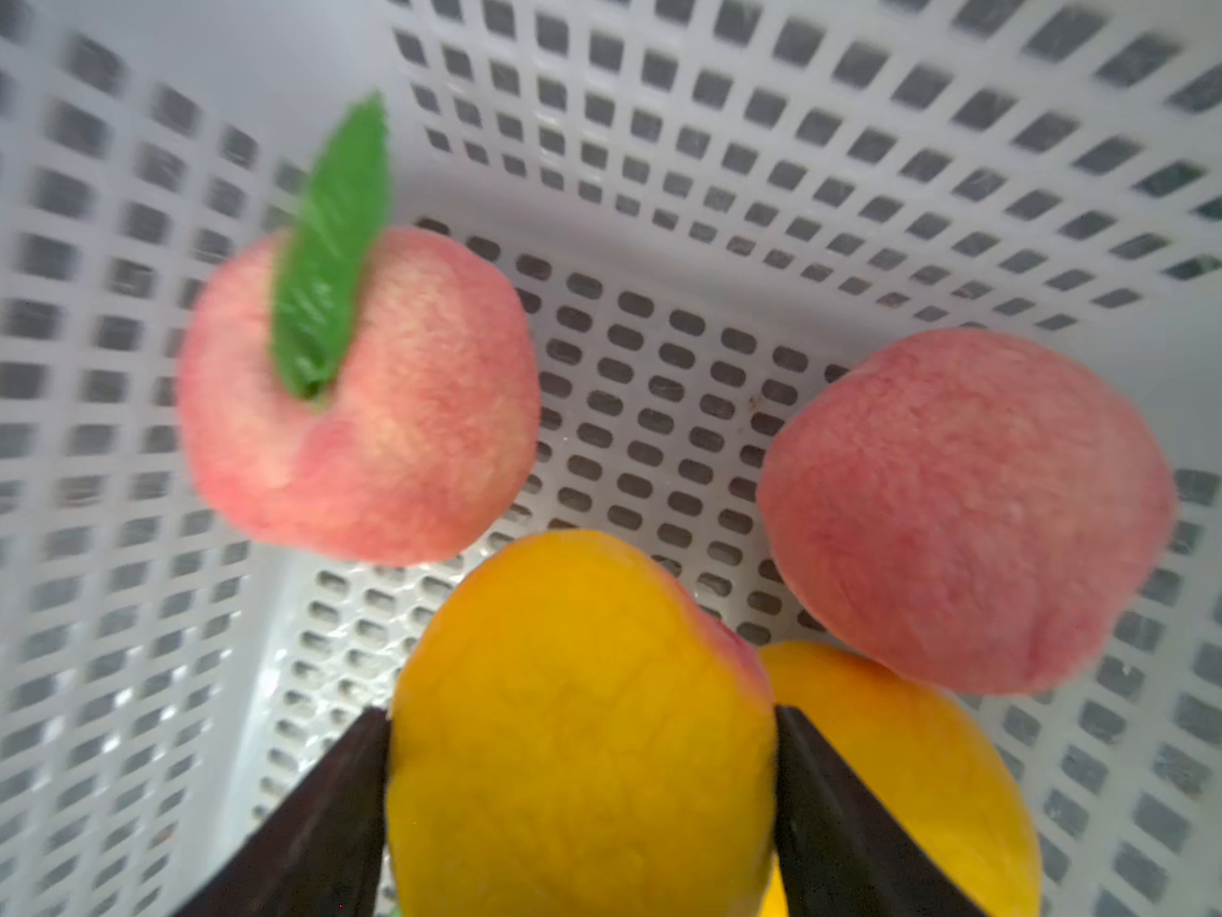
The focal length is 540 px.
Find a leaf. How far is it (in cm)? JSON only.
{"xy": [331, 255], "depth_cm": 9.3}
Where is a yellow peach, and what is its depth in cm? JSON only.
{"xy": [580, 762], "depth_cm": 7.4}
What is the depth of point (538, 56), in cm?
10.7
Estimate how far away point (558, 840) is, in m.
0.07
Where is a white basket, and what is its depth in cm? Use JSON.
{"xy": [887, 132], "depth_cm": 9.6}
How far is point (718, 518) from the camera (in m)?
0.17
